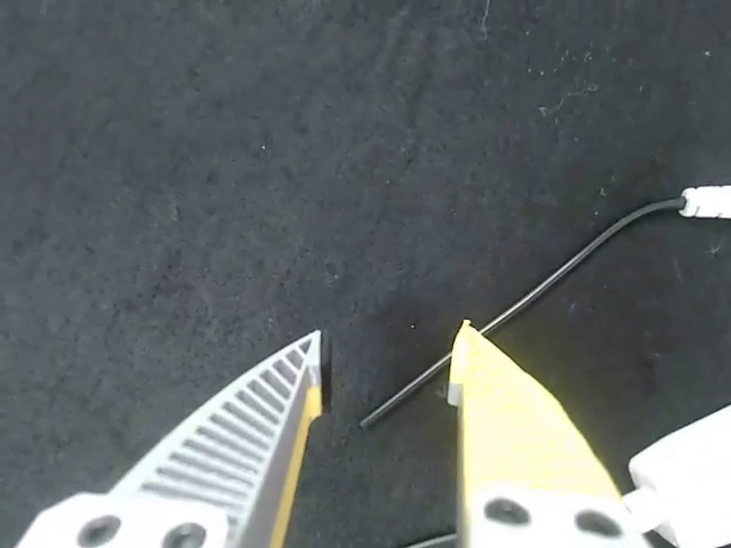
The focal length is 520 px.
Q1. What depth does the camera see the surface at (649, 368) at?
a) 10.9 cm
b) 17.0 cm
A1. b)

Q2. Compute the norm of the vector from the surface at (41, 158) to the surface at (213, 320).
a) 7.1 cm
b) 13.0 cm
c) 3.9 cm
A2. a)

Q3. Which is closer: the surface at (634, 365), the surface at (160, 512)?
a) the surface at (634, 365)
b) the surface at (160, 512)
A3. b)

Q4. which one closer to camera, the surface at (213, 320) or the surface at (157, 505)?
a) the surface at (157, 505)
b) the surface at (213, 320)
A4. a)

Q5. The surface at (160, 512) to the surface at (649, 368), how far?
a) 15.7 cm
b) 27.3 cm
c) 47.3 cm
A5. a)

